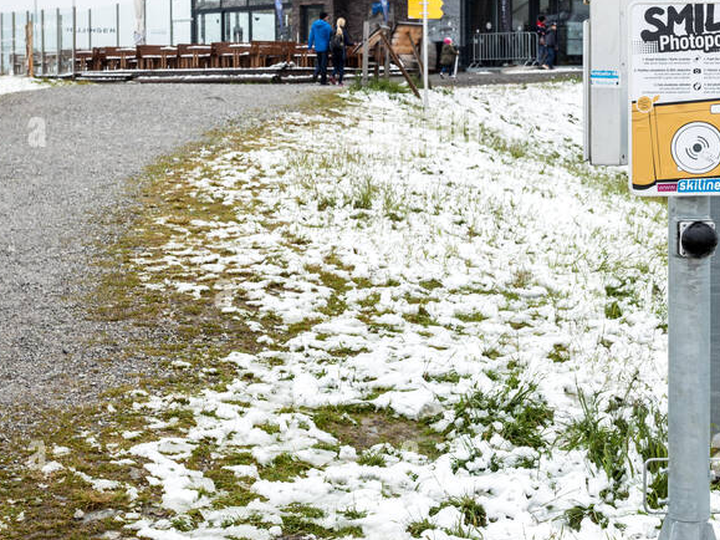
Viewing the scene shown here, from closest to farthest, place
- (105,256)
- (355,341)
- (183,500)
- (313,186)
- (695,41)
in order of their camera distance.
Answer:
(695,41), (183,500), (355,341), (105,256), (313,186)

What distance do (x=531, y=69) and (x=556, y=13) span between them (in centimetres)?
445

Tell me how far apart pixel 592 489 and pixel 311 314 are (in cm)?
315

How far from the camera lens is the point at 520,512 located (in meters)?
5.47

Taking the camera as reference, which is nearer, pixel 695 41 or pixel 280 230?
pixel 695 41

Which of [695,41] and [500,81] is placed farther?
[500,81]

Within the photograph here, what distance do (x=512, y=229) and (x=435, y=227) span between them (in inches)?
34.2

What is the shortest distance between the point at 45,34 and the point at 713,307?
172 ft

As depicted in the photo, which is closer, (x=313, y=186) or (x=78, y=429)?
(x=78, y=429)

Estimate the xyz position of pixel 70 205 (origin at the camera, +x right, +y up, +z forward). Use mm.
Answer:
(-2868, 642, 11963)

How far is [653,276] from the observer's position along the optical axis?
10192 mm

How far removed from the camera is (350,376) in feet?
23.9

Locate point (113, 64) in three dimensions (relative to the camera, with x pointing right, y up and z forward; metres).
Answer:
(-7.24, 6.07, 35.18)

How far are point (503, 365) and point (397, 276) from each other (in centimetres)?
208

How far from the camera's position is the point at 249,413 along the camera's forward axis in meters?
6.59

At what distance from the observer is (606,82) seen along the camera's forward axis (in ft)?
20.2

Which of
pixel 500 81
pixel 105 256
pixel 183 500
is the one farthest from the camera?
pixel 500 81

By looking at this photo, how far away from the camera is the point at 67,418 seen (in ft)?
20.9

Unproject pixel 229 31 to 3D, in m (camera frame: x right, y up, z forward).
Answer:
(-5.38, 9.81, 48.96)

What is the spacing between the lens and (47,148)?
52.0 feet

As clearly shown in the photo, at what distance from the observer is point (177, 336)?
7.84m

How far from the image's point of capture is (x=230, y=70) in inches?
1201

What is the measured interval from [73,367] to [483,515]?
2.87 m
